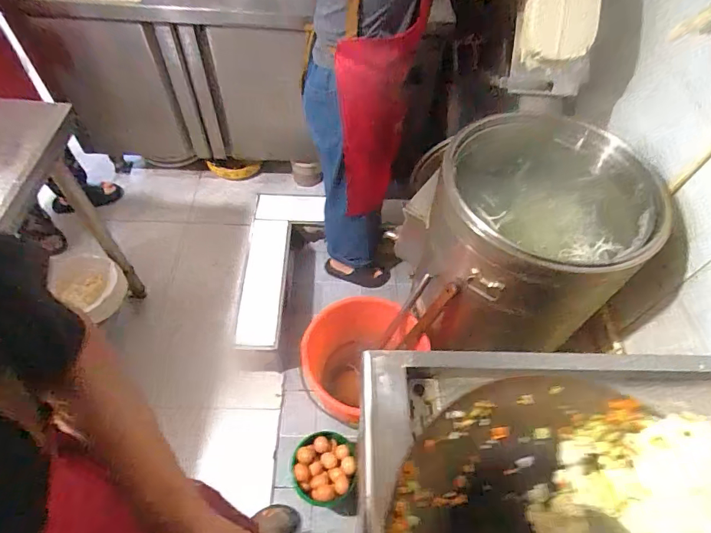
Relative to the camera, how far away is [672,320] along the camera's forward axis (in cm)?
102.8

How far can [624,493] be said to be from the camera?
0.475 m

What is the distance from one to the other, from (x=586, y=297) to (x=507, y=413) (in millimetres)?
547

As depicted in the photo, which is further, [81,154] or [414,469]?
[81,154]

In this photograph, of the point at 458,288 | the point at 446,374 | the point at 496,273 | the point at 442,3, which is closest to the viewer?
the point at 446,374

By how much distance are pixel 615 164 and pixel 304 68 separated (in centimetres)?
85.6

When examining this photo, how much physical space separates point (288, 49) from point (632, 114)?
3.183 ft

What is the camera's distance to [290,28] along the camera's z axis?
1.198 m

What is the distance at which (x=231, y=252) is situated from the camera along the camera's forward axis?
173.6cm

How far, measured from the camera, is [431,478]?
506mm

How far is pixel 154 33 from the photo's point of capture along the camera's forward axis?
1.297m

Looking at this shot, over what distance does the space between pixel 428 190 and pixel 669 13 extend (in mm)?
807

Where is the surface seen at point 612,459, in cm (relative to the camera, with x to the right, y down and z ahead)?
(31.0, 23.3, 50.7)

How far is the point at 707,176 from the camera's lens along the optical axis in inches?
36.77

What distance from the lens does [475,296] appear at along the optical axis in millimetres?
1044

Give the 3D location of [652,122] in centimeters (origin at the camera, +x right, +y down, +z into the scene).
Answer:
(75.3, -36.6, 106.6)

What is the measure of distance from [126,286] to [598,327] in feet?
4.793

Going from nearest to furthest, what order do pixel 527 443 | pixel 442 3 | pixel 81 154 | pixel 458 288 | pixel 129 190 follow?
pixel 527 443 < pixel 458 288 < pixel 442 3 < pixel 81 154 < pixel 129 190

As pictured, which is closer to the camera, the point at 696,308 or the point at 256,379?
the point at 696,308

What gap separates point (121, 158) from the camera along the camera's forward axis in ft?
5.774

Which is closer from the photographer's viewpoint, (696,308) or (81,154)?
(696,308)

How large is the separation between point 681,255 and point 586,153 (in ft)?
1.116

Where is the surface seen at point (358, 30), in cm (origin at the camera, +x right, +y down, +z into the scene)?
(0.7, -54.4, 97.1)
